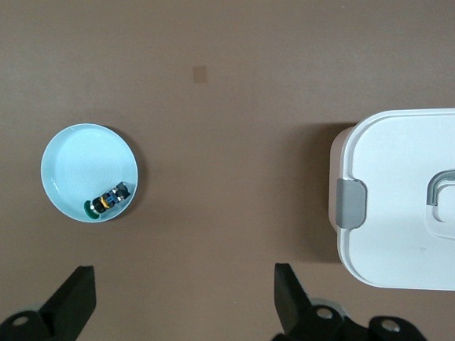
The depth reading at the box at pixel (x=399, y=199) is 15.1 inches.
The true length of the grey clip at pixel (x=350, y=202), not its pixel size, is 2.6 inches.
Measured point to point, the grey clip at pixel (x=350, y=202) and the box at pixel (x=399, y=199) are 2.4 inches apart.
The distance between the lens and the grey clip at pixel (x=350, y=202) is 15.2 inches.
